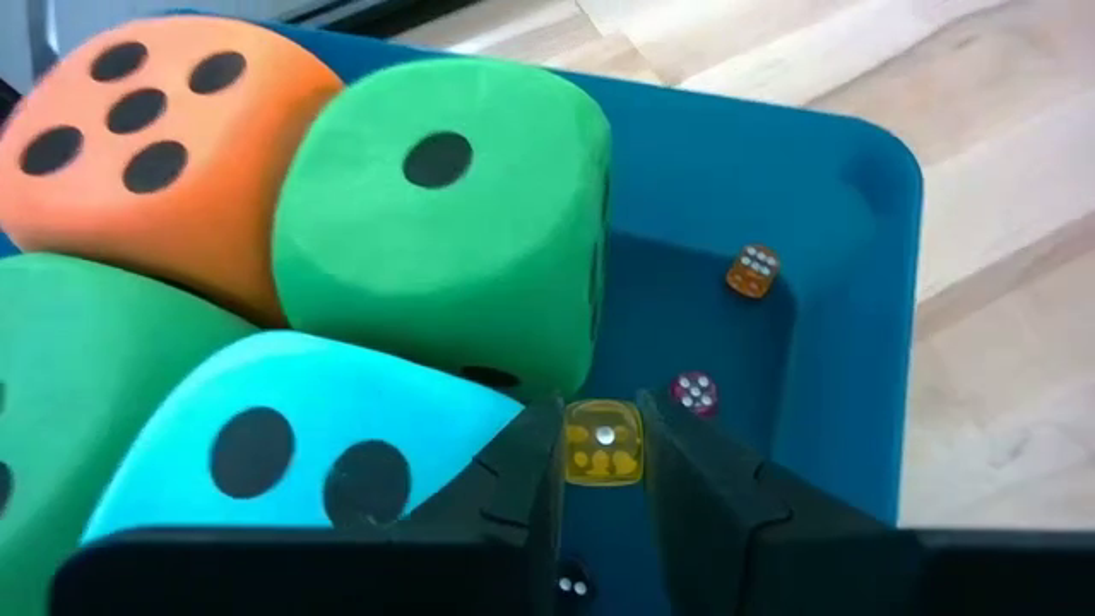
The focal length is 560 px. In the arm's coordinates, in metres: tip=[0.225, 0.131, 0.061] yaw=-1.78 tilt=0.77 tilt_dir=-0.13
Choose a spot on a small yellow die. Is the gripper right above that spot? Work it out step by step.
Small yellow die: at (601, 444)
Where the gripper would land: (603, 409)
Gap right in the image ≈ -0.001 m
Gap up in the image ≈ -0.008 m
Image right, in the arm's axes = (cos(yaw), sin(yaw)) = (cos(-1.78), sin(-1.78)) = (-0.208, -0.978)
Image up, in the arm's axes = (-sin(yaw), cos(yaw)) = (0.978, -0.208)
Move = gap right × image right + gap up × image up = -0.001 × (-0.208, -0.978) + (-0.008) × (0.978, -0.208) = (-0.008, 0.003) m
Target = tip + move = (0.225, 0.131) + (-0.008, 0.003) = (0.217, 0.134) m
Distance to move = √((-0.008)² + 0.003²) = 0.009 m
Lined up (within 0.02 m)? 0.009 < 0.02, so yes
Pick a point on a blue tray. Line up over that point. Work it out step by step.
Blue tray: at (854, 257)
Where the gripper would land: (603, 409)
Gap right in the image ≈ 0.077 m
Gap up in the image ≈ 0.055 m
Image right, in the arm's axes = (cos(yaw), sin(yaw)) = (cos(-1.78), sin(-1.78)) = (-0.208, -0.978)
Image up, in the arm's axes = (-sin(yaw), cos(yaw)) = (0.978, -0.208)
Move = gap right × image right + gap up × image up = 0.077 × (-0.208, -0.978) + 0.055 × (0.978, -0.208) = (0.038, -0.087) m
Target = tip + move = (0.225, 0.131) + (0.038, -0.087) = (0.263, 0.044) m
Distance to move = √(0.038² + (-0.087)²) = 0.095 m
Already lined up (within 0.02 m)? 0.095 ≥ 0.02, so no
